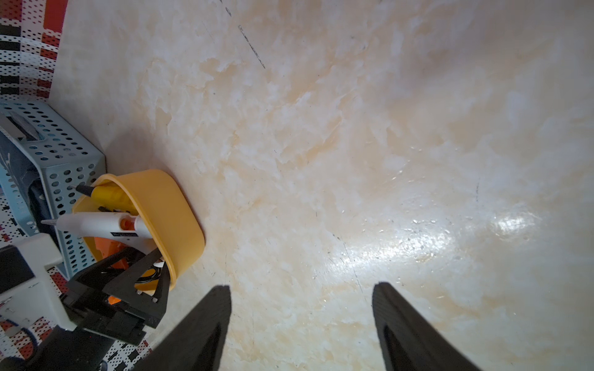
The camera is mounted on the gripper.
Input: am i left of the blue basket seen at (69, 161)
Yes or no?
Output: No.
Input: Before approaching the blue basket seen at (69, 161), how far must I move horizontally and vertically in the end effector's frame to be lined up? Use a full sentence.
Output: The alignment correction needed for the blue basket seen at (69, 161) in the gripper's own frame is 366 mm left and 31 mm down.
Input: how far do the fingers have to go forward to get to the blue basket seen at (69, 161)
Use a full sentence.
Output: For the fingertips to be even with the blue basket seen at (69, 161), the arm must advance 243 mm.
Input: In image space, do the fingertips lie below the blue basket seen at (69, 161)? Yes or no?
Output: Yes.
